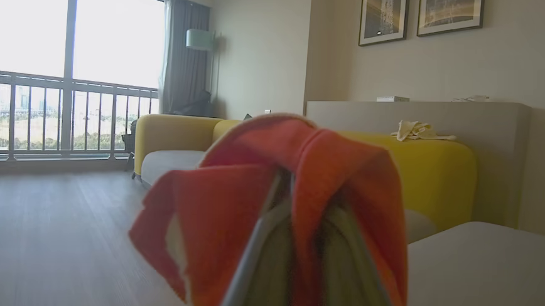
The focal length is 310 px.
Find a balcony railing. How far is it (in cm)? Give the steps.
Location: (11, 113)
Edges: (36, 154), (44, 77)
Apparent size = sqrt((44 - 36)^2 + (154 - 77)^2) = 77 px
True size ≈ 71.4 cm
Distance = focal length * true size / apparent size = 310 * 71.4 / 77 = 287.5 cm
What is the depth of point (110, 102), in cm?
311.3
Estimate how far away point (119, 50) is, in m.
3.16
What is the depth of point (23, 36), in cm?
265.1
